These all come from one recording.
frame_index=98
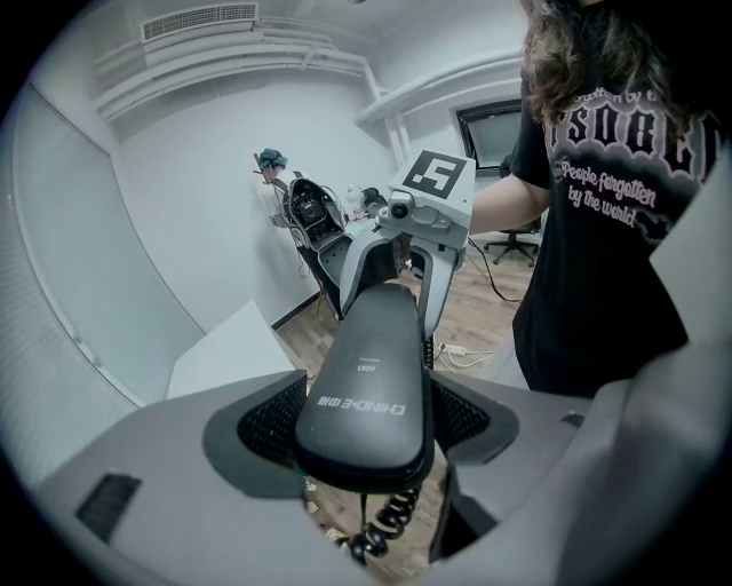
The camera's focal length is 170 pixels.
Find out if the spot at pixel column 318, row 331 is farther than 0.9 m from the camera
yep

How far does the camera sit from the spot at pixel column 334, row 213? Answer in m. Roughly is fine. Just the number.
1.1

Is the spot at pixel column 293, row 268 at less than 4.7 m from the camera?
yep

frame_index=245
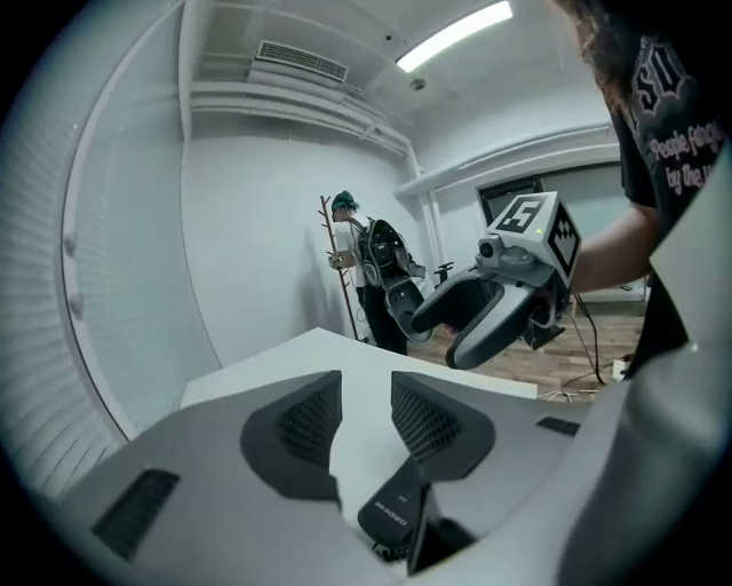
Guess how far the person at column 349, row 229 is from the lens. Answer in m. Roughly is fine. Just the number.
1.2

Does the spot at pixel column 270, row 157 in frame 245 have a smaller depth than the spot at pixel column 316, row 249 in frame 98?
nope

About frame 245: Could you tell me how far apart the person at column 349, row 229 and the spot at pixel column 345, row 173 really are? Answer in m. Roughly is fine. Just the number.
1.5

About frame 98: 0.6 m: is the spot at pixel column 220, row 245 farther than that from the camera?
yep

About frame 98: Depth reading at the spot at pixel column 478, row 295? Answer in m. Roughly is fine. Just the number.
1.4

